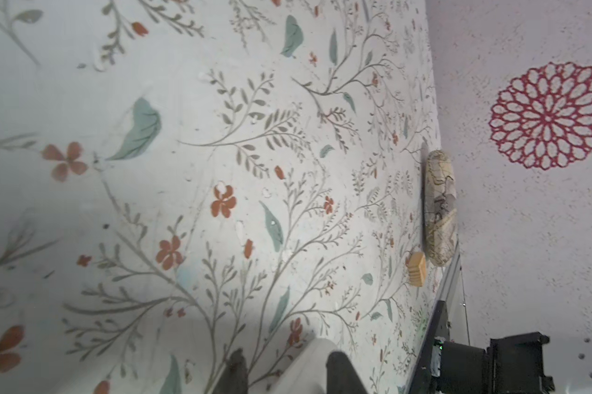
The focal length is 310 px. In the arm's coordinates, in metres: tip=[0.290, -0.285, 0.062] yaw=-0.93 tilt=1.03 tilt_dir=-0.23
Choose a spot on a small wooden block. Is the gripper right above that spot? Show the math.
Small wooden block: pixel (418, 259)
Going straight down, the gripper lands at: (173, 333)
Offset right in the picture ~ 0.331 m
Offset up in the picture ~ 0.007 m
Picture right, in the arm's axes = (cos(yaw), sin(yaw)) = (cos(-0.93), sin(-0.93)) = (0.598, -0.802)
Picture up, in the arm's axes = (-sin(yaw), cos(yaw)) = (0.802, 0.598)
Move = offset right * picture right + offset up * picture up = 0.331 * (0.598, -0.802) + 0.007 * (0.802, 0.598) = (0.204, -0.261) m
Target = tip + move = (0.290, -0.285) + (0.204, -0.261) = (0.494, -0.546) m
Length of the move = sqrt(0.204**2 + (-0.261)**2) = 0.331 m
Lined up (within 0.02 m)? 0.331 >= 0.02, so no
